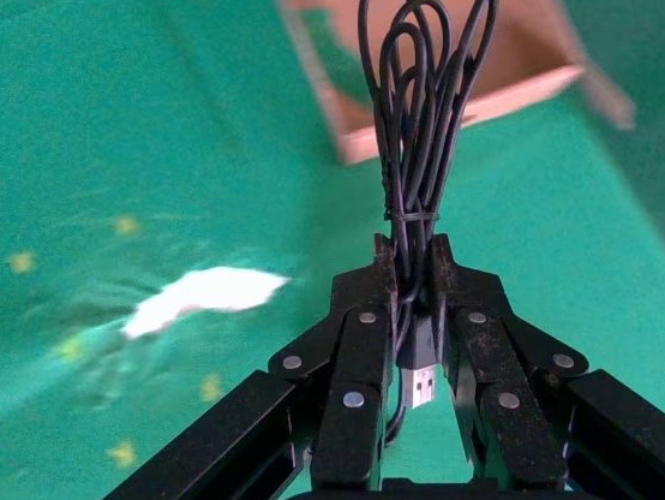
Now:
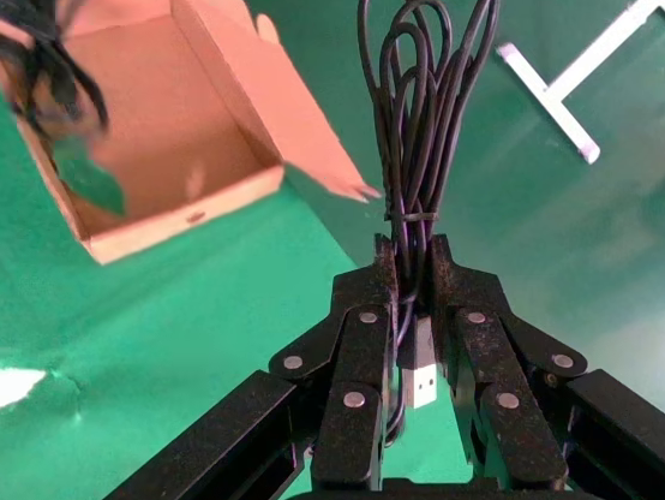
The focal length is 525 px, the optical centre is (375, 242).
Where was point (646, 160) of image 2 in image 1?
out of view
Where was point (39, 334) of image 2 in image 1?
[281, 235]
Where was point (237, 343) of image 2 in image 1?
hidden
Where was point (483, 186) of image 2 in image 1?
out of view
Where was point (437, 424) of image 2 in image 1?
out of view
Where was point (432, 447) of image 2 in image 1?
out of view
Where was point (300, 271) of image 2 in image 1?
[570, 200]
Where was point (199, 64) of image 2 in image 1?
out of view
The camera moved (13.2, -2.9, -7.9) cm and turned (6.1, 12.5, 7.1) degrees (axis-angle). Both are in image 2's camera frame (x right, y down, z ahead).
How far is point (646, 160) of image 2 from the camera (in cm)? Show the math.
Same point in image 1: out of view, so can't triangulate
Depth by eye ≈ 180.8 cm
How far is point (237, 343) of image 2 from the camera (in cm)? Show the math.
Same point in image 1: hidden, so can't triangulate
Depth by eye ≈ 47.3 cm
